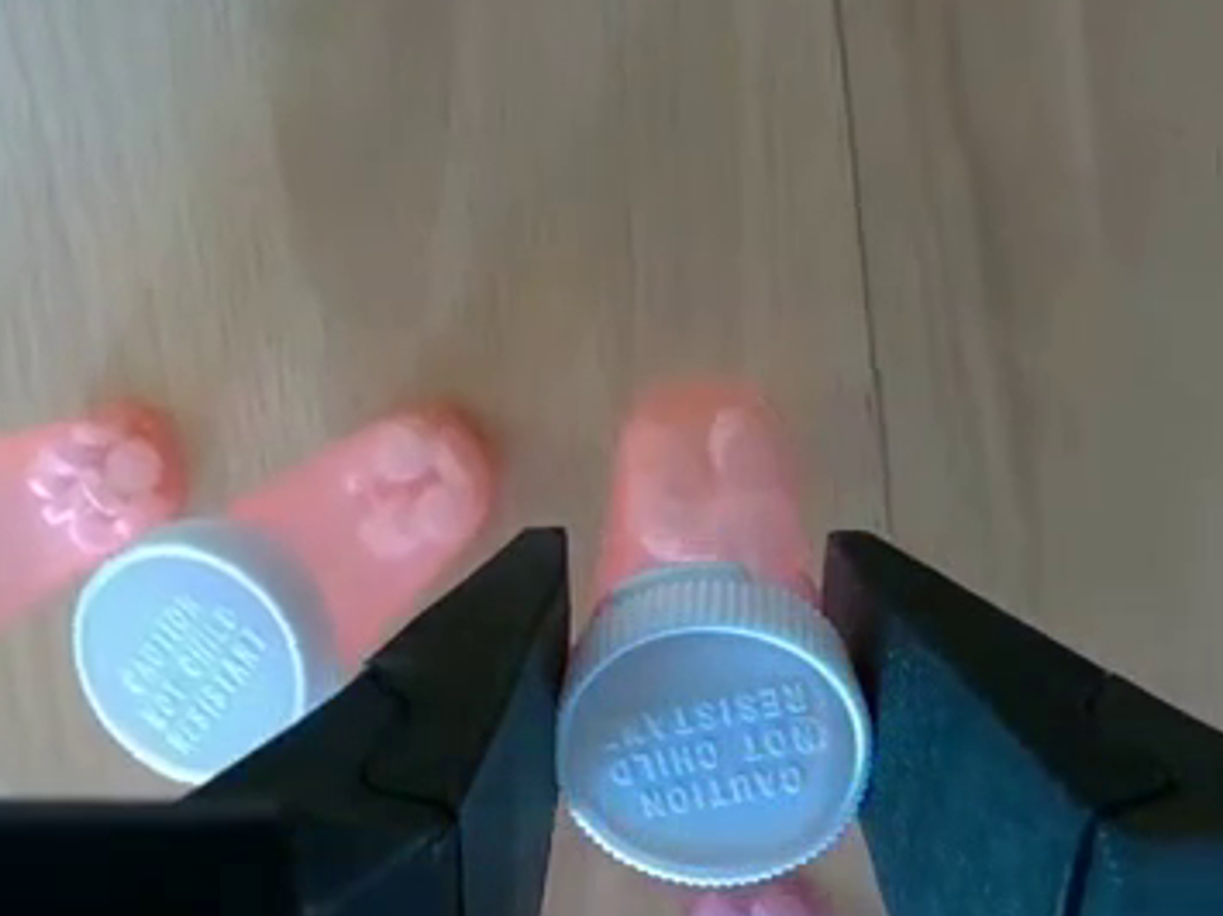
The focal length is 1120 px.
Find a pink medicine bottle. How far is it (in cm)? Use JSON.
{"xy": [711, 748], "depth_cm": 8.4}
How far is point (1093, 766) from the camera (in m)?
0.064
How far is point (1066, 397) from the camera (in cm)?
28.3
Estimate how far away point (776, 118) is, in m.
0.284
